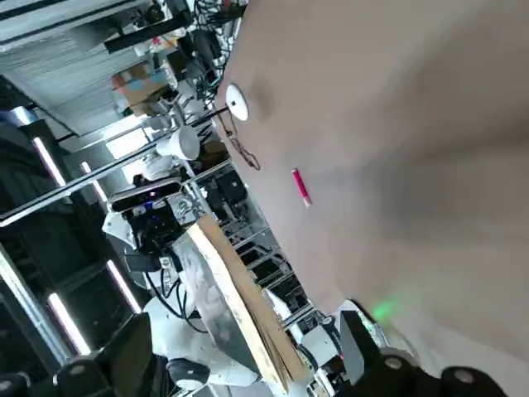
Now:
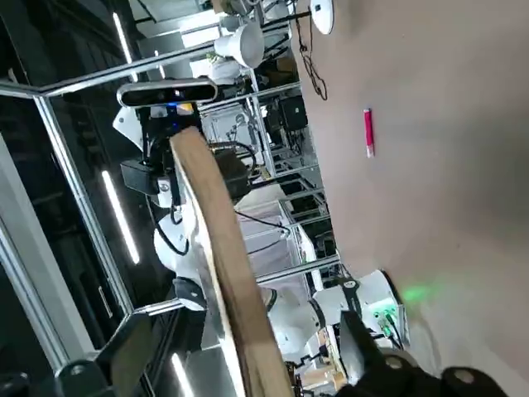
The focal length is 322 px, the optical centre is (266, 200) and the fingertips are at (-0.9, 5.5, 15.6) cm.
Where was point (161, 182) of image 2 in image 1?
[162, 259]
